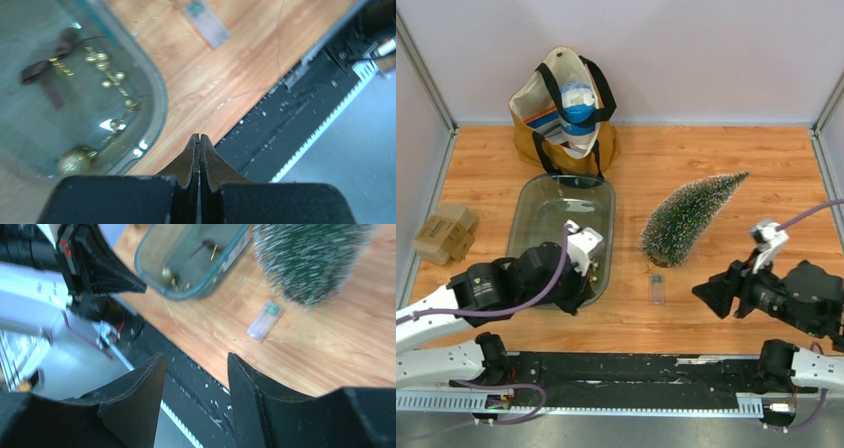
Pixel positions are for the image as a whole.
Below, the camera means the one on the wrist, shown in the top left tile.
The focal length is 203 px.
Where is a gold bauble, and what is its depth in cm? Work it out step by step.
Pixel: (74, 161)
Opposite edges: (64, 154), (89, 168)
Span in the image = √((89 − 64)² + (168 − 154)²) = 29 px
Real span ≈ 3.6 cm
Distance = focal length × real span ÷ span in the image = 203 × 3.6 ÷ 29 = 25.2 cm
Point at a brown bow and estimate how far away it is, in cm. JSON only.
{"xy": [46, 79], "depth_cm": 27.2}
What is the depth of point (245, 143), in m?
0.343
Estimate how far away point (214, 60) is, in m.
0.328
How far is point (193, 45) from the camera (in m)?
0.319
